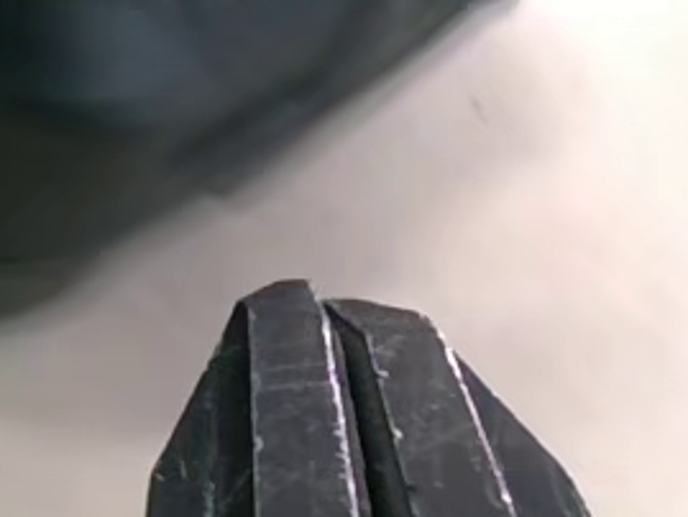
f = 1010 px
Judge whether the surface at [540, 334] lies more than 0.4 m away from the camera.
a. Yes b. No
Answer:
b. No
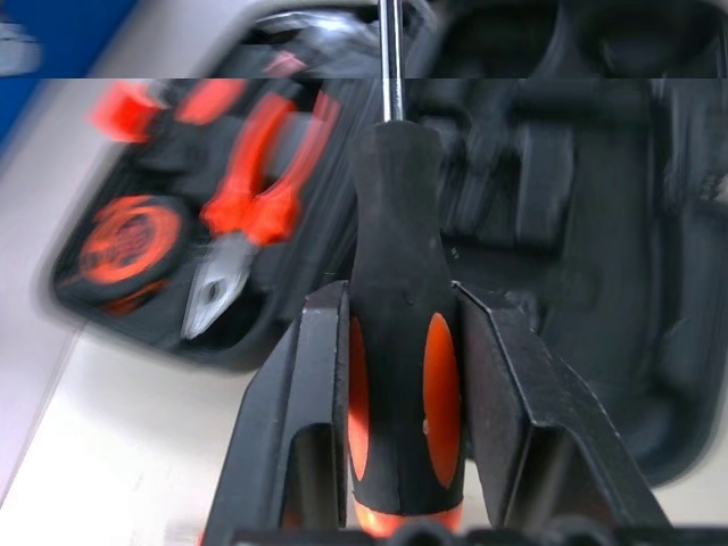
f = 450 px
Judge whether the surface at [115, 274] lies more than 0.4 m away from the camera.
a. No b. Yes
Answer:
a. No
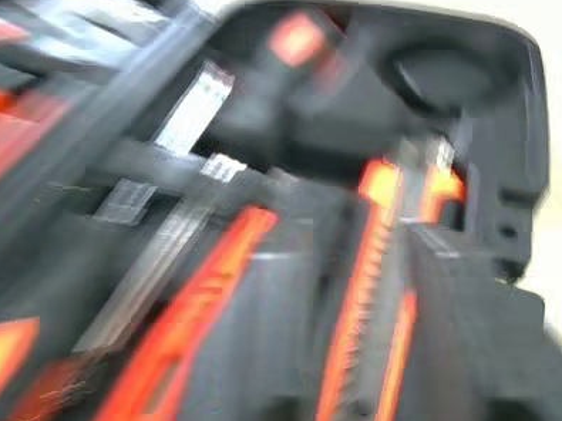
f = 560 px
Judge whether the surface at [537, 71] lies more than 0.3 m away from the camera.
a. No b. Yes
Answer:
a. No
